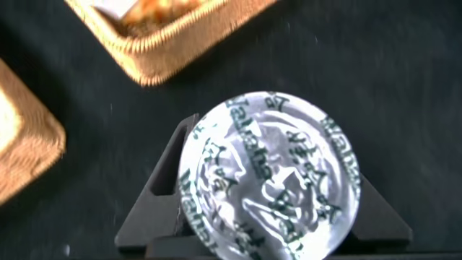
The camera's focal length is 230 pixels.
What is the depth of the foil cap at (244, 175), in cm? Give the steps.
Real span ≈ 4.8 cm
Edges: (179, 175), (359, 175)
Span in the image = 359 - 179 = 180 px
Depth = focal length × real span / span in the image = 230 × 4.8 / 180 = 6.1 cm
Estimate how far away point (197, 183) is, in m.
0.061
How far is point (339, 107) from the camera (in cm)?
27.9
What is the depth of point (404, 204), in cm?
25.6
